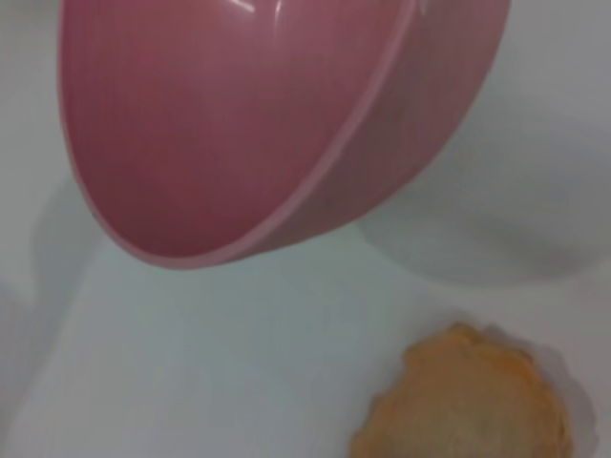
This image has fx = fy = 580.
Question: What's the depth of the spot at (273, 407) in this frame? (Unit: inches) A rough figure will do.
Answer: 10

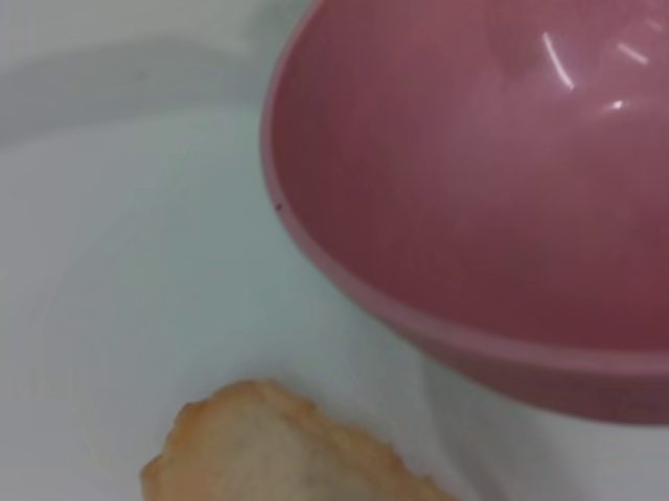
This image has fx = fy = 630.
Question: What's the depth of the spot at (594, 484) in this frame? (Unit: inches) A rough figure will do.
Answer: 9

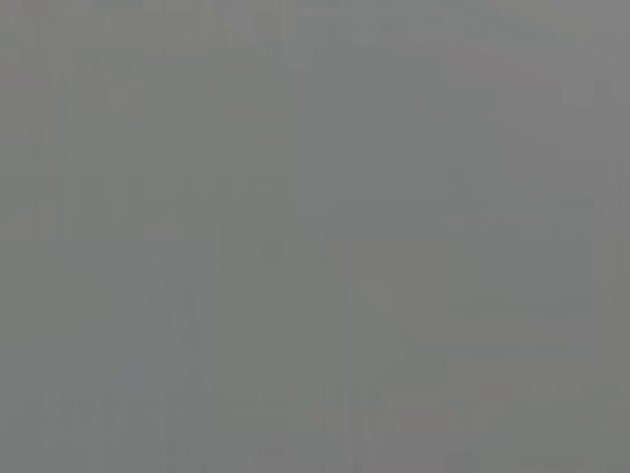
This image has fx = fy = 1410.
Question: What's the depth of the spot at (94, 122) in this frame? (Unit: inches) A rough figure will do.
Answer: 12

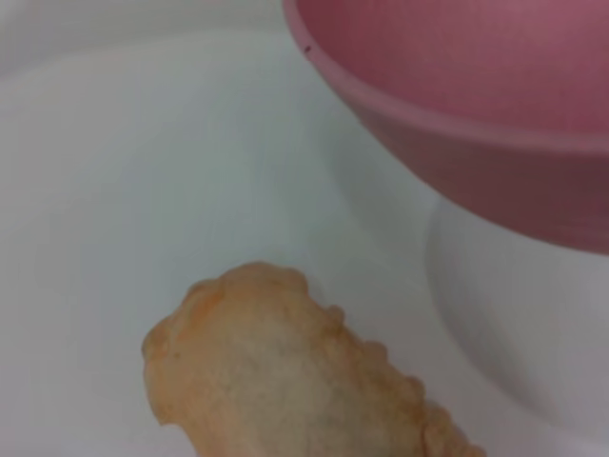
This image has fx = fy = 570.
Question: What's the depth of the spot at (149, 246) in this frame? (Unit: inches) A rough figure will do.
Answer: 9

